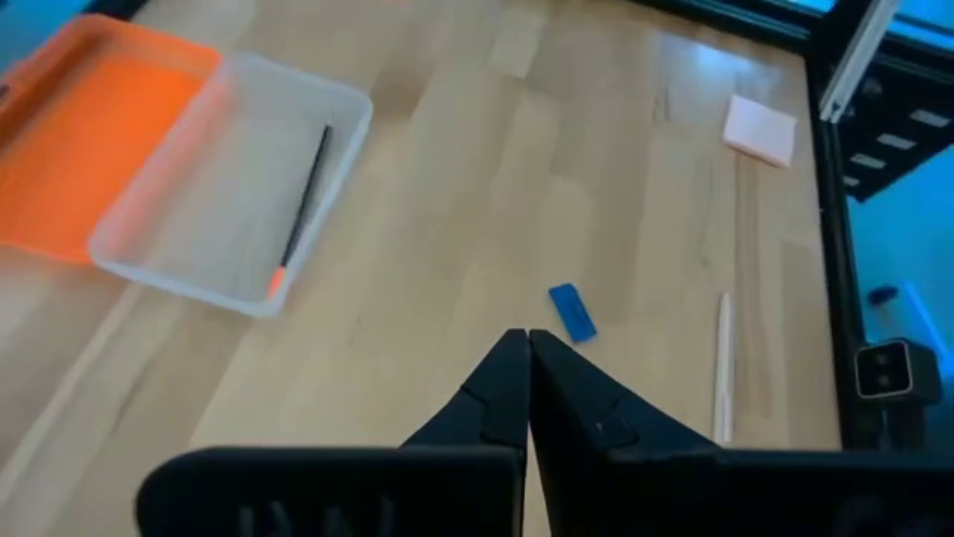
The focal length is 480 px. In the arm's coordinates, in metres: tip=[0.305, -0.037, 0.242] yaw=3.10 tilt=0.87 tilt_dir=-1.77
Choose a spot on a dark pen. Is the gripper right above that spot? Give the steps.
Dark pen: at (304, 202)
Where the gripper would land: (429, 481)
Error right in the picture ~ -0.116 m
Error up in the picture ~ 0.209 m
Picture right, in the arm's axes = (cos(yaw), sin(yaw)) = (cos(3.10), sin(3.10)) = (-0.999, 0.042)
Picture up, in the arm's axes = (-sin(yaw), cos(yaw)) = (-0.042, -0.999)
Move = error right * picture right + error up * picture up = -0.116 * (-0.999, 0.042) + 0.209 * (-0.042, -0.999) = (0.107, -0.214) m
Goal = tip + move = (0.305, -0.037) + (0.107, -0.214) = (0.412, -0.251) m
Distance to move = sqrt(0.107**2 + (-0.214)**2) = 0.239 m
Lined up (within 0.02 m)? 0.239 >= 0.02, so no
